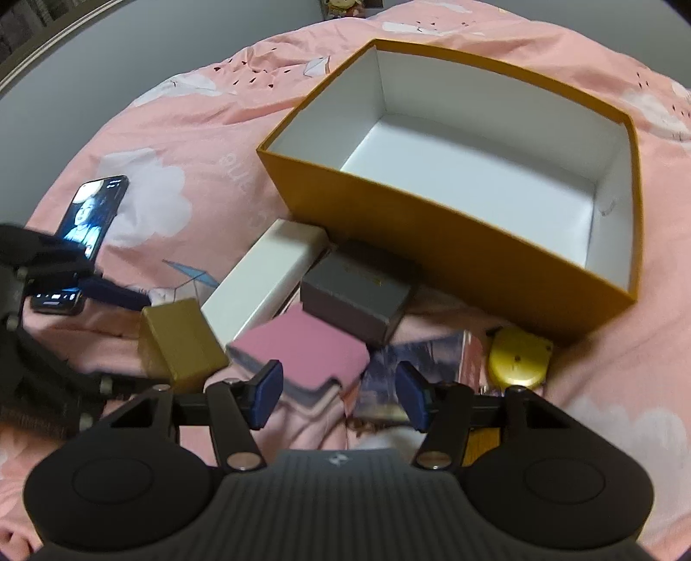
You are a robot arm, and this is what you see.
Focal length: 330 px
true width of the black box at (361, 287):
0.08 metres
closer: the black box at (361, 287) or the storage box at (483, 170):
the black box
